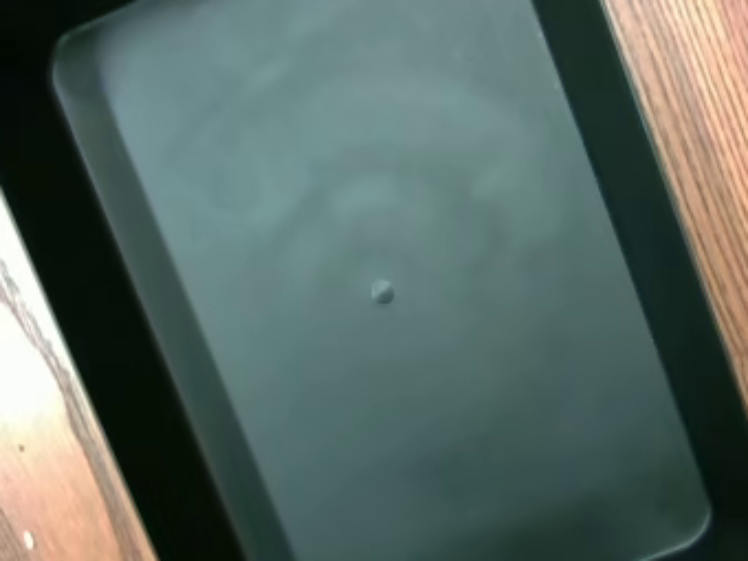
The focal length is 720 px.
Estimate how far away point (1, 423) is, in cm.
26.9
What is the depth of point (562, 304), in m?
0.253
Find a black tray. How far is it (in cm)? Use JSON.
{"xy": [377, 293], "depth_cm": 25.6}
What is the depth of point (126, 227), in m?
0.257
